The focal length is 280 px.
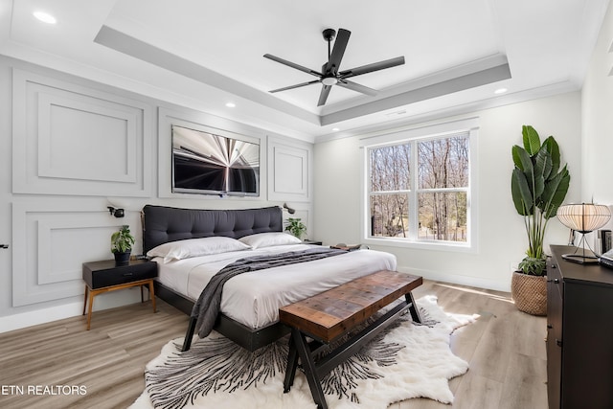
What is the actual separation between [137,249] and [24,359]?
4.63 ft

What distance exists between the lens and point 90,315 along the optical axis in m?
2.61

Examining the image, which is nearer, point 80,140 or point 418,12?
point 418,12

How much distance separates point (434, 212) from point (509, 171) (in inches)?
43.3

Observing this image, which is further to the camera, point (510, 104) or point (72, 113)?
point (510, 104)

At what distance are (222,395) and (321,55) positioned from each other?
3251 millimetres

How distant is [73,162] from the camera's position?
2895mm

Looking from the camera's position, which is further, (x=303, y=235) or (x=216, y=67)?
(x=303, y=235)

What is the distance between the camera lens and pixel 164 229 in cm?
344

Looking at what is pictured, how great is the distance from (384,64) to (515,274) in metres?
2.62

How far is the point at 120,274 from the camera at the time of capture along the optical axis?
9.11 ft

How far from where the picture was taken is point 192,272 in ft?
8.30

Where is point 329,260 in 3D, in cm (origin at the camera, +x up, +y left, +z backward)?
(-56, -24, -285)

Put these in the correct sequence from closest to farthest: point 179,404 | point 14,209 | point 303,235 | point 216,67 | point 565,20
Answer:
point 179,404 < point 565,20 < point 14,209 < point 216,67 < point 303,235

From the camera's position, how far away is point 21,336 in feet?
8.04

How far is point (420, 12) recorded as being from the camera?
2486mm

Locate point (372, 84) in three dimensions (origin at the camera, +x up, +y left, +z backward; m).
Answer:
(1.66, -0.91, -3.91)

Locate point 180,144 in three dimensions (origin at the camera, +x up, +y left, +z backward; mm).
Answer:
(798, 1665, -3730)

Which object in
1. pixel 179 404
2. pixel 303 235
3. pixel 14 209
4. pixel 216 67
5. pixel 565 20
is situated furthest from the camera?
pixel 303 235

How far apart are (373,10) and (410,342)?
283 centimetres

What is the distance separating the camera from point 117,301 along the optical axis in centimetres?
317

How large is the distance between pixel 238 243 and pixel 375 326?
204 cm

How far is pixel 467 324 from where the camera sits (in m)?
2.68
